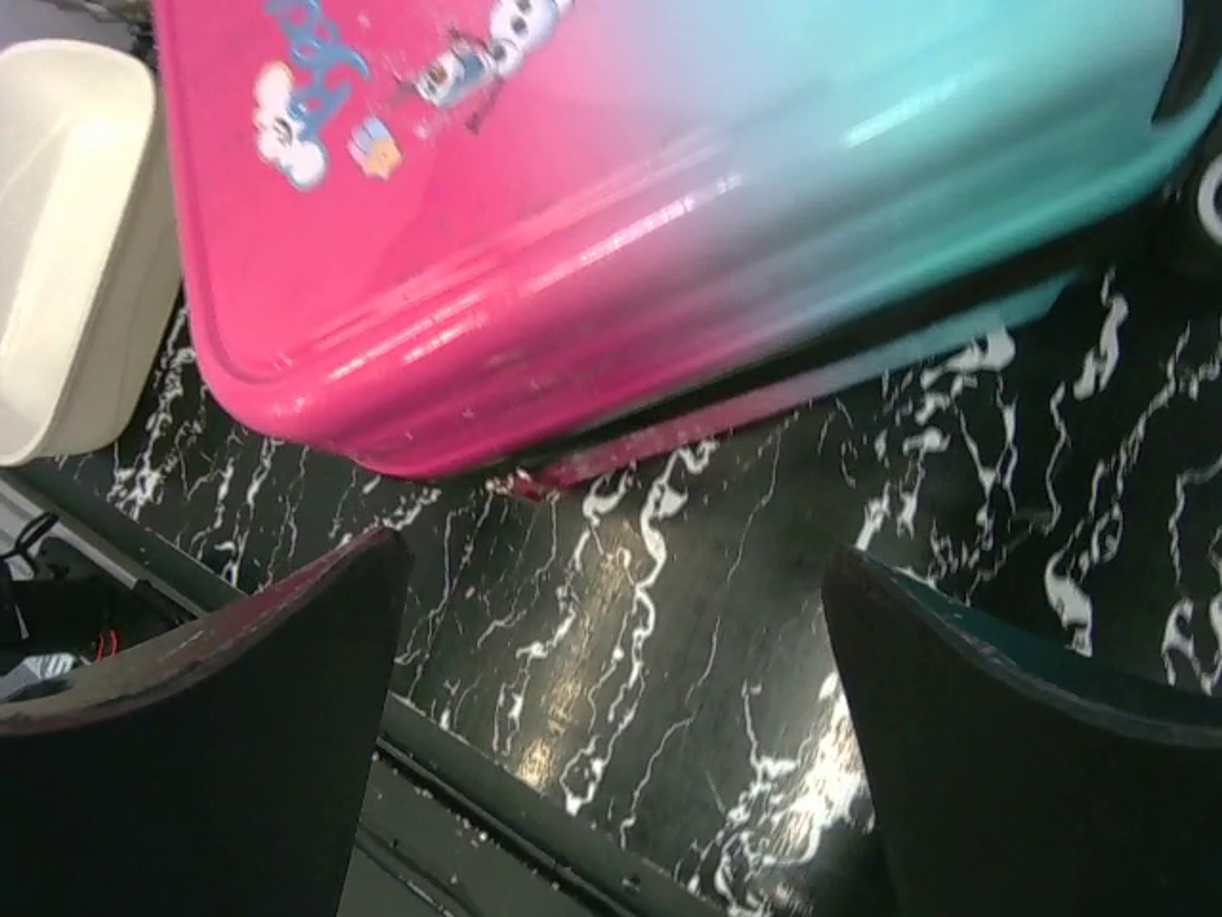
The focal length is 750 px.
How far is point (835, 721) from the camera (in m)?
0.404
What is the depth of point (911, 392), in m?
0.410
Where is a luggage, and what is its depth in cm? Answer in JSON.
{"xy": [562, 239], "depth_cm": 23.4}
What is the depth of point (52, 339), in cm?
72.2
